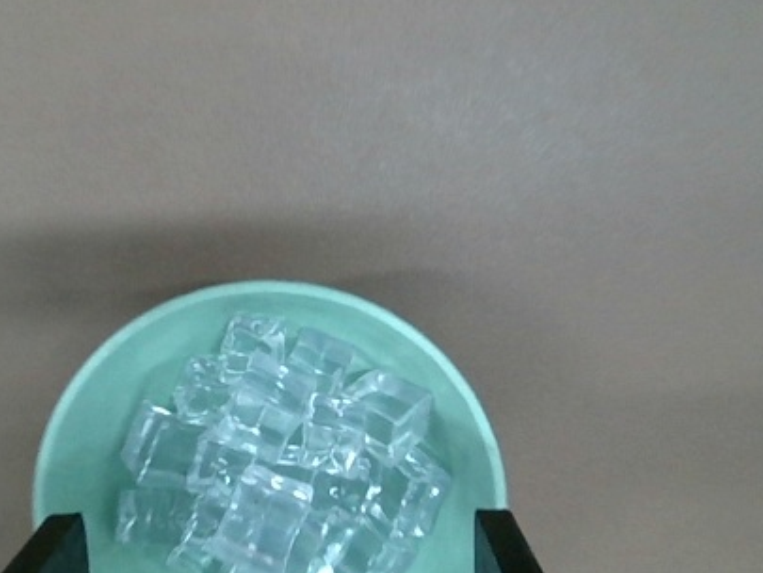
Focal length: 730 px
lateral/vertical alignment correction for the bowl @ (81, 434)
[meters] left: 0.062m / up: 0.004m
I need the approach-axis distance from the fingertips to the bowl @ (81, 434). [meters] 0.054m
